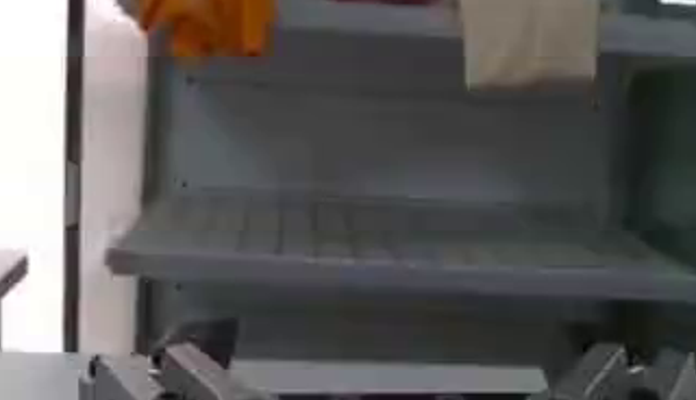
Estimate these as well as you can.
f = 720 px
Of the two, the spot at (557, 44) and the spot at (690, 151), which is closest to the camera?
The spot at (557, 44)

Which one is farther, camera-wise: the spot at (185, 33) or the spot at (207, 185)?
The spot at (207, 185)

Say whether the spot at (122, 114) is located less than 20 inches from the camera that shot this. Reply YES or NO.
NO

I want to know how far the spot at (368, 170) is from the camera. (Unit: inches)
Around 54.9 inches

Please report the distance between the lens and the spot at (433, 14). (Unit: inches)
Around 39.0 inches

